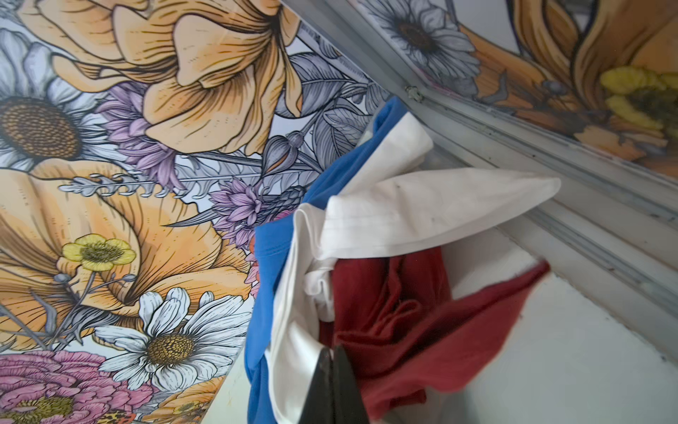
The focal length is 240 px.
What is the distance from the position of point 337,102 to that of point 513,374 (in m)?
0.307

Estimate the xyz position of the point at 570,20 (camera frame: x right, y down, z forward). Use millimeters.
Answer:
(101, -81, 102)

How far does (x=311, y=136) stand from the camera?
12.62 inches

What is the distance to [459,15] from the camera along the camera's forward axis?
142 mm

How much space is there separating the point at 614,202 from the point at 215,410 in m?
0.762

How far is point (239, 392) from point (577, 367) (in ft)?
1.770

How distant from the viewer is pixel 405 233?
0.174 metres

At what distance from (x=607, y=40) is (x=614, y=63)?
0.014 metres

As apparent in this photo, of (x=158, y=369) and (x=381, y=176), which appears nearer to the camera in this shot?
(x=381, y=176)

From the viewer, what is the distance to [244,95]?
25.9cm

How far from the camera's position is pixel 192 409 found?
63.9 centimetres

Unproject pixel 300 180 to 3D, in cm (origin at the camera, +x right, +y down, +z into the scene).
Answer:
(-4.9, -5.9, 35.3)

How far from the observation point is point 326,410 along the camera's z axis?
6.3 centimetres

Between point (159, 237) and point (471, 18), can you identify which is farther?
point (159, 237)

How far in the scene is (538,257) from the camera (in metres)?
0.166

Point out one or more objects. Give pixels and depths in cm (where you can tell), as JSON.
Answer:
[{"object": "red cloth", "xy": [404, 323]}, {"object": "white fabric", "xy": [367, 217], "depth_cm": 17.3}]

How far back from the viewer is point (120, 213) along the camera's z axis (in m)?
0.278

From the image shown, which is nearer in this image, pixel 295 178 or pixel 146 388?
pixel 295 178
